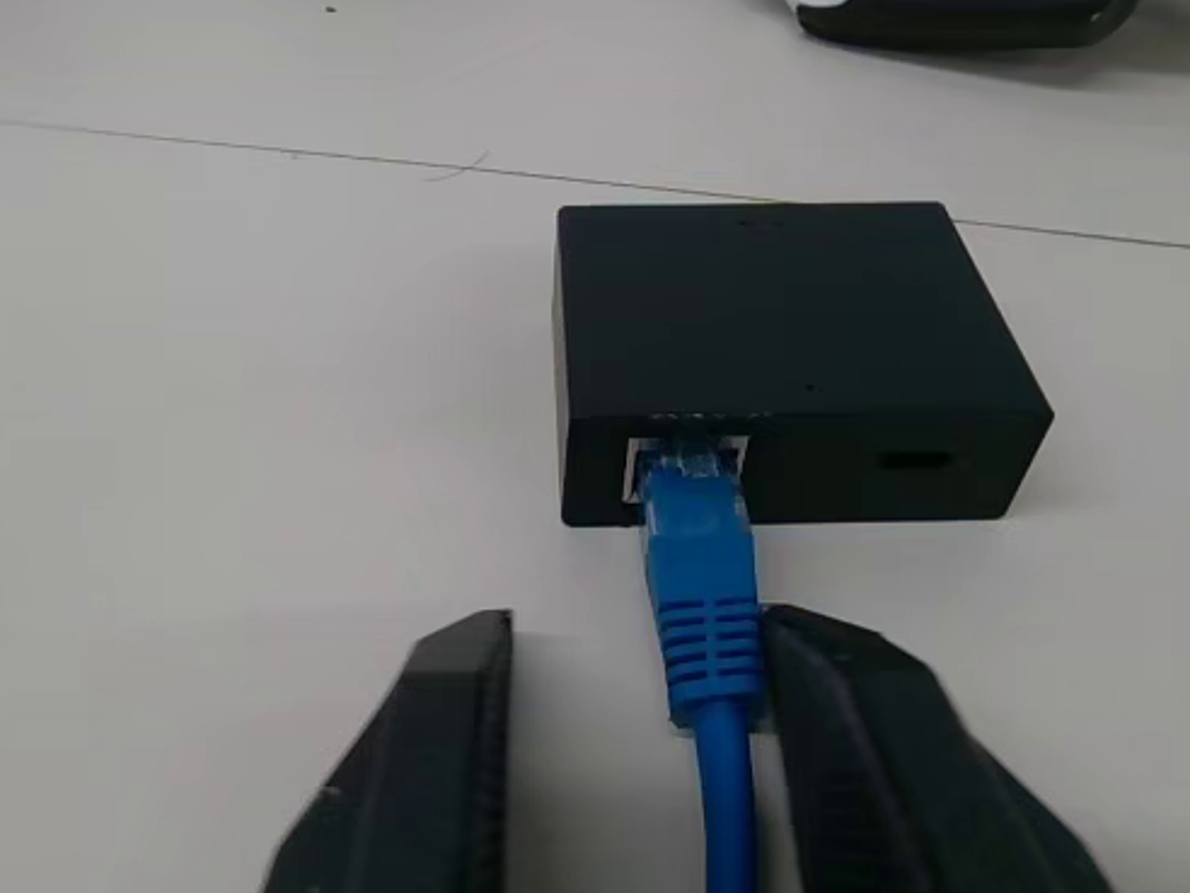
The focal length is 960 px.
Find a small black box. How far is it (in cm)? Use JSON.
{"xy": [833, 337], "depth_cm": 11.9}
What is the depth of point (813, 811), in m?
0.078
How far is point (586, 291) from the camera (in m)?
0.125
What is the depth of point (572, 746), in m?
0.102
